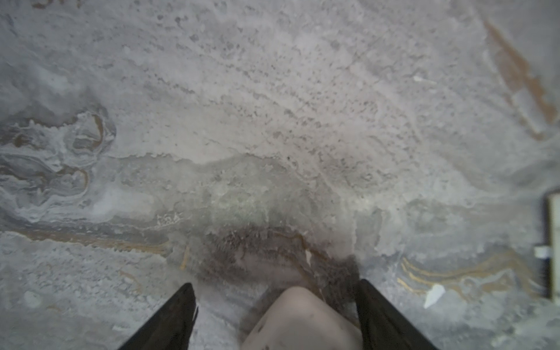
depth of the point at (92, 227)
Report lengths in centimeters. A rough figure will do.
10
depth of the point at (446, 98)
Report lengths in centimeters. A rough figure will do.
8
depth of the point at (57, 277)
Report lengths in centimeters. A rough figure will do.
11
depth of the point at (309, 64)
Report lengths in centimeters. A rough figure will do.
9
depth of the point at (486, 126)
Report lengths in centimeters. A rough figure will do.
8
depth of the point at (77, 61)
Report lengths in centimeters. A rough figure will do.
9
